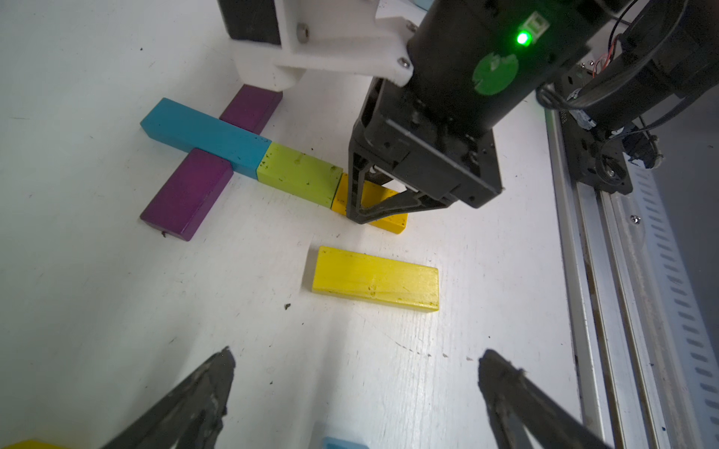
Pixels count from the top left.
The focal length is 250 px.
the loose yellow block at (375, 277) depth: 177mm
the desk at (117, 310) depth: 151mm
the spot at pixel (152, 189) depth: 183mm
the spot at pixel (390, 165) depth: 128mm
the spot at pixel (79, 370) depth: 137mm
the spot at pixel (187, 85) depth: 225mm
